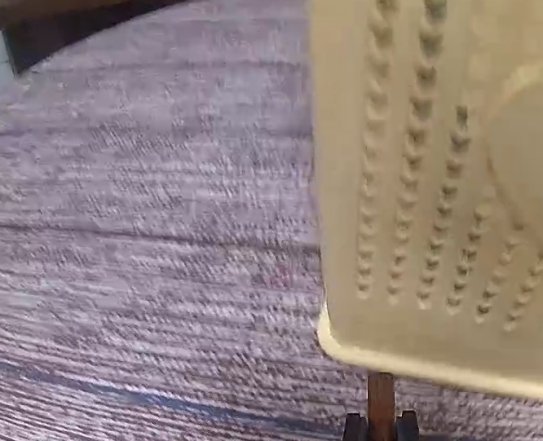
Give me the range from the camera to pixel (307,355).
About 17.2 cm

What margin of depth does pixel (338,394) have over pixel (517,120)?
About 7.3 cm

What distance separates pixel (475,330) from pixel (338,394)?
About 5.1 cm

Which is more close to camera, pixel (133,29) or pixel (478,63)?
Pixel (478,63)

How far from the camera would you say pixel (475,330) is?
About 13.8 cm

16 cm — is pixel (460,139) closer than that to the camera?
Yes

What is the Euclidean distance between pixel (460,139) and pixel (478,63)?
About 1.8 cm

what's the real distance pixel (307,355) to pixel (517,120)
About 11.5 cm

